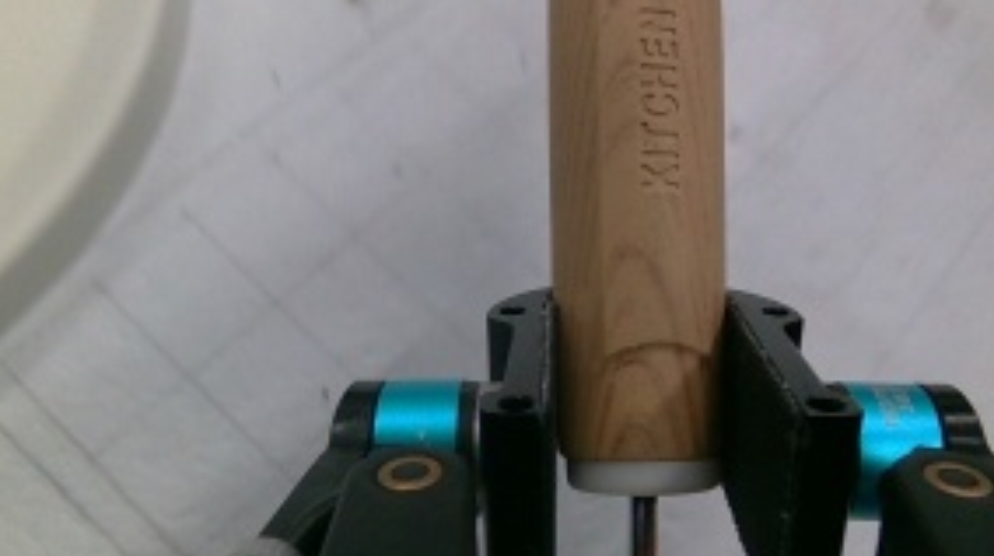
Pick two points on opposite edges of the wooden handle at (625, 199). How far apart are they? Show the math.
Real size ≈ 2.2 cm
Edge pixels: (554, 199), (722, 199)
Size in the image = 722 - 554 = 168 px
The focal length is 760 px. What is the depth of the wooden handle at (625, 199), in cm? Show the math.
Distance from the camera = focal length * real size / size in the image = 760 * 2.2 / 168 = 10.0 cm
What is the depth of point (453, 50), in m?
0.166
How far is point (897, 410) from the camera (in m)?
0.079
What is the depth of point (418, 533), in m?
0.062
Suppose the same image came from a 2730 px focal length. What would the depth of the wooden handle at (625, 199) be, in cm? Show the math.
Distance from the camera = focal length * real size / size in the image = 2730 * 2.2 / 168 = 35.8 cm
